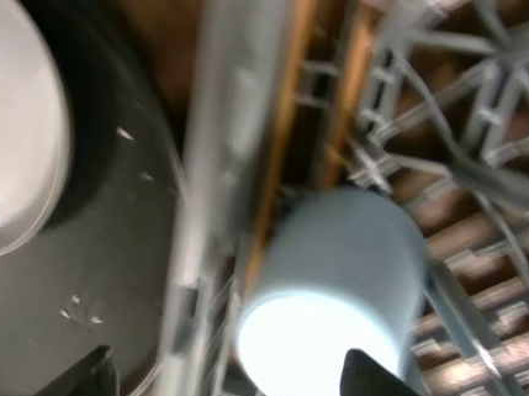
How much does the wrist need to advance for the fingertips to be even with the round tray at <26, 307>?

17.3 cm

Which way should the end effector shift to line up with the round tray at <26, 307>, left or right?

left

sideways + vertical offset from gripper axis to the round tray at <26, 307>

14.9 cm to the left and 11.3 cm down

